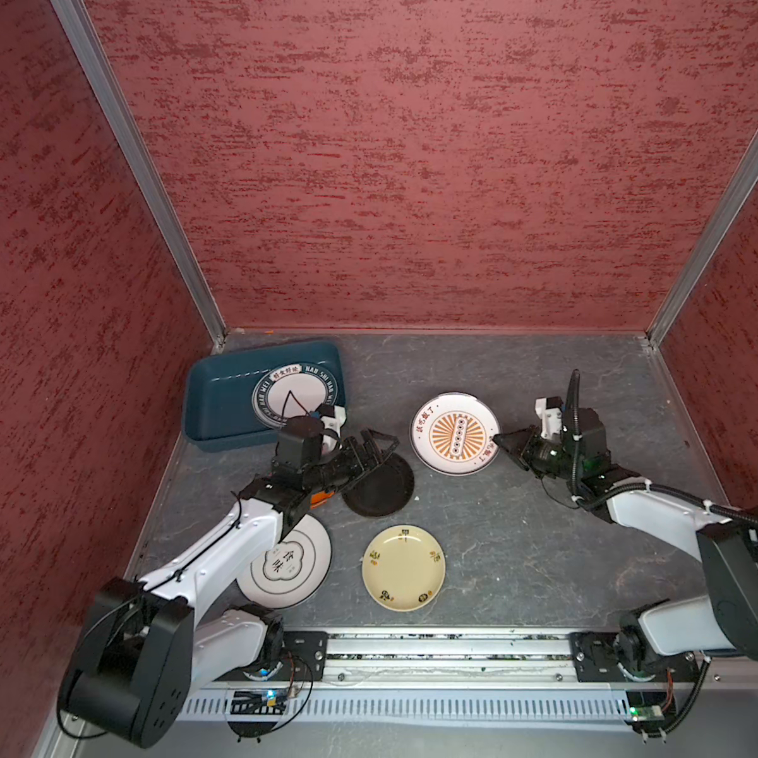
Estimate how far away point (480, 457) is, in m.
0.880
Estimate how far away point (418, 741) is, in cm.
68.6
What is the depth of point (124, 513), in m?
0.876
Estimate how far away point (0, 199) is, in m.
0.619
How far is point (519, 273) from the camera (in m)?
1.138
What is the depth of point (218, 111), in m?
0.852
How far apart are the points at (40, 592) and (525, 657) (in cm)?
76.1
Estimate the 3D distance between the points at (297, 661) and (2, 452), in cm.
52.7
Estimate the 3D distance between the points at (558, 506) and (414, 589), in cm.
33.5
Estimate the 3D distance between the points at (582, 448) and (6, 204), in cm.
88.9
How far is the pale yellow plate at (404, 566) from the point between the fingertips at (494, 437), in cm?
29.5
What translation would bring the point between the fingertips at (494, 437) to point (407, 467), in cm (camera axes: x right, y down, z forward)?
-17.1, 7.3, 7.5
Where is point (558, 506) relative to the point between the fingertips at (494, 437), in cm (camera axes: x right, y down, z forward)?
13.6, 14.6, 3.4
